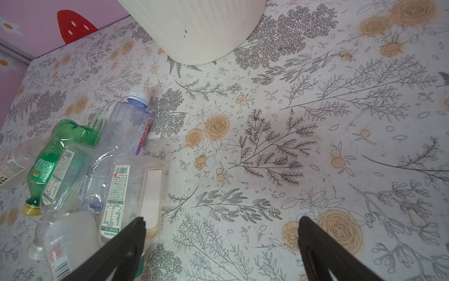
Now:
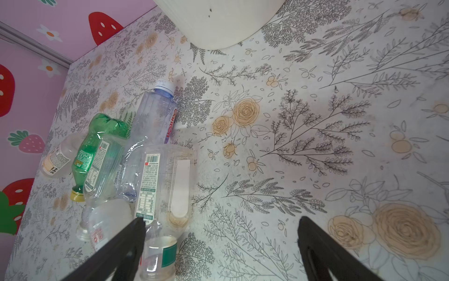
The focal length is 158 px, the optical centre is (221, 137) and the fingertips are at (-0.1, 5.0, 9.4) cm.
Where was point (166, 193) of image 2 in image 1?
[135, 205]
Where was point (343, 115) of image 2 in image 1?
[296, 134]
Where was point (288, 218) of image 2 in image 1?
[250, 225]
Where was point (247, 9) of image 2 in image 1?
[220, 34]
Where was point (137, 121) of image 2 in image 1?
[107, 130]
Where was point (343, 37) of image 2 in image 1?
[299, 68]
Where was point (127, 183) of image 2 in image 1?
[93, 195]
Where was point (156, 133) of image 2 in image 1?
[128, 142]
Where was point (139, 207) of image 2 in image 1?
[104, 220]
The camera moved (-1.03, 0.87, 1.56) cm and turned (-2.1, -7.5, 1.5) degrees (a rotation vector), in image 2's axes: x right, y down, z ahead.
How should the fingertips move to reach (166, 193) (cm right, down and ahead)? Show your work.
Match in image 1: (135, 205)
Lens distortion: small
Corrected for the turn = (135, 205) rotated by (2.1, 7.5, -1.5) degrees = (163, 196)
Disparity in x = 163 − 166 = -3 px, too small to triangulate
Depth by eye ≈ 19.8 cm
Right of the camera ≈ -6.9 cm
Down from the camera ≈ 6.7 cm
Offset = (right, down, depth) − fingertips = (-6.9, 6.7, 19.8) − (-0.1, 5.0, 9.4) = (-6.8, 1.7, 10.4) cm
If I closed now, would that point be between the fingertips? no
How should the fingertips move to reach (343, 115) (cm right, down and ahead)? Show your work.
Match in image 1: (296, 134)
Lens distortion: small
Corrected for the turn = (296, 134) rotated by (2.1, 7.5, -1.5) degrees = (323, 125)
Disparity in x = 323 − 343 = -20 px
Pixels from centre = 323 − 221 = 102 px
Depth = (focal length × move right − pixels from centre × move ahead) / disparity = (158 × (-1.03) − 102 × 1.56) / (-20) = (-162.74 − 159.12) / (-20) = -321.86 / (-20) = 16.1 cm
Right of the camera = (x − centre x) × depth / focal length = (343 − 221) × 16.1 / 158 = 12.4 cm
Down from the camera = (y − centre y) × depth / focal length = (115 − 137) × 16.1 / 158 = -2.2 cm
Offset = (right, down, depth) − fingertips = (12.4, -2.2, 16.1) − (-0.1, 5.0, 9.4) = (12.5, -7.2, 6.7) cm
If I closed now, would that point be between the fingertips? no
